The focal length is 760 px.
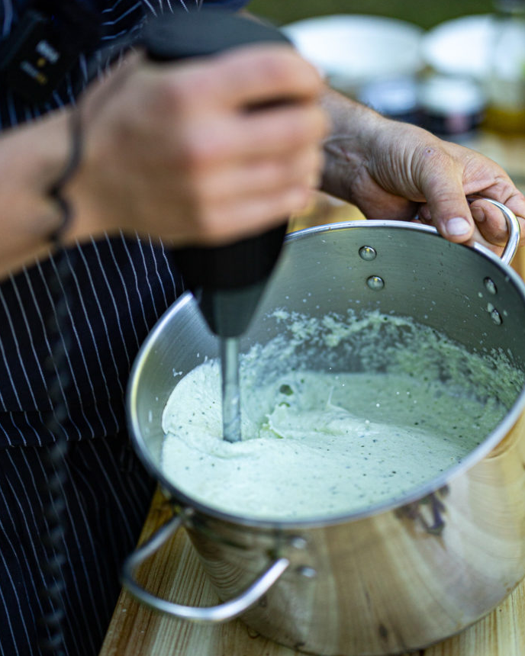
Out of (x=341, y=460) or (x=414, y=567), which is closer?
(x=414, y=567)

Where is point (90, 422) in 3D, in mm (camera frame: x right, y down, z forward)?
(-183, 101, 816)

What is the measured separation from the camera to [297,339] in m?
0.85

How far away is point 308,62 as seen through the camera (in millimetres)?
455

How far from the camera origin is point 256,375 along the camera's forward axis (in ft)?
2.78

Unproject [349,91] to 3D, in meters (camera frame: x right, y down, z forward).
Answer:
(0.18, -0.48, 1.54)

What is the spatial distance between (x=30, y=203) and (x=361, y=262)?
15.3 inches

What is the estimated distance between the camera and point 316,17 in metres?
2.79

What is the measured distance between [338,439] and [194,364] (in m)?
0.16

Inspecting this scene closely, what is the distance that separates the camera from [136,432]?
0.56 metres

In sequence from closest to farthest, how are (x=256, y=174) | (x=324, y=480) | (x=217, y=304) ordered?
(x=256, y=174) < (x=217, y=304) < (x=324, y=480)

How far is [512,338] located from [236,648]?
37cm

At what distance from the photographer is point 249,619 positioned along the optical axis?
0.63 metres

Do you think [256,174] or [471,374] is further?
[471,374]

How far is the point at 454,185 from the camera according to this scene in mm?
756

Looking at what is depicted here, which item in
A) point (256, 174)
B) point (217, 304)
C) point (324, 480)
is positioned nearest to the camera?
point (256, 174)

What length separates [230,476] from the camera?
0.67 m

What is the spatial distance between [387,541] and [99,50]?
49cm

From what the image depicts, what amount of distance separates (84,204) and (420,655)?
0.46 meters

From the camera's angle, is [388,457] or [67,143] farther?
[388,457]

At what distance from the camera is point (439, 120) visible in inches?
57.8

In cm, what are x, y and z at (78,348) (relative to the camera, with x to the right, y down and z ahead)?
(-18, 2, 76)

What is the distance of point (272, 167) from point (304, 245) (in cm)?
32
